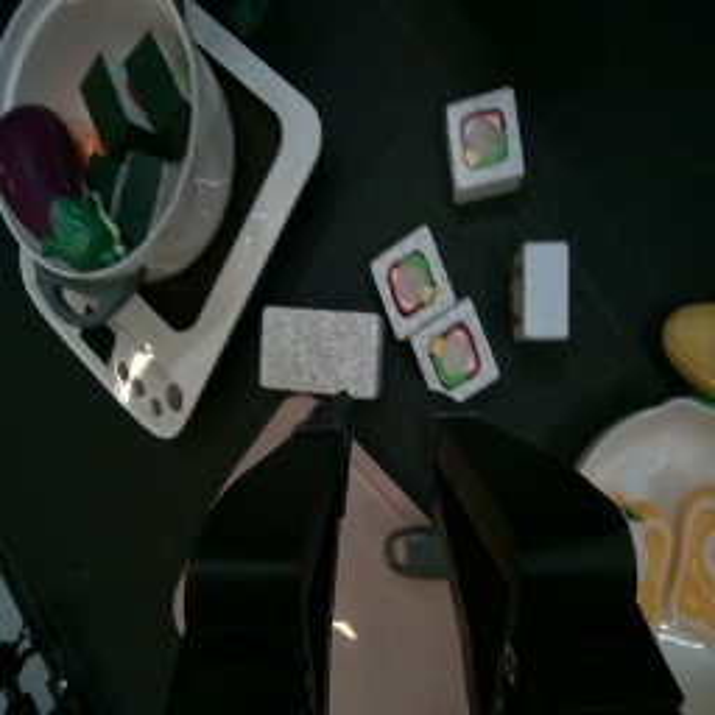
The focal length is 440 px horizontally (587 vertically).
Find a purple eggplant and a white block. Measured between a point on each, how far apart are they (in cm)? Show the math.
Purple eggplant: pixel (37, 155), depth: about 20.4 cm
White block: pixel (481, 132), depth: about 24.1 cm
Difference in the image plane: about 22.0 cm
Depth difference = 24.1 - 20.4 = 3.7 cm
Distance = sqrt(difference in the image plane^2 + depth difference^2) = sqrt(22.0^2 + 3.7^2) = 22.3 cm
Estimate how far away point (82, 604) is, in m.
0.304
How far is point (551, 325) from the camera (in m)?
0.219
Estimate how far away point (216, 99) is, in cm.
22.8
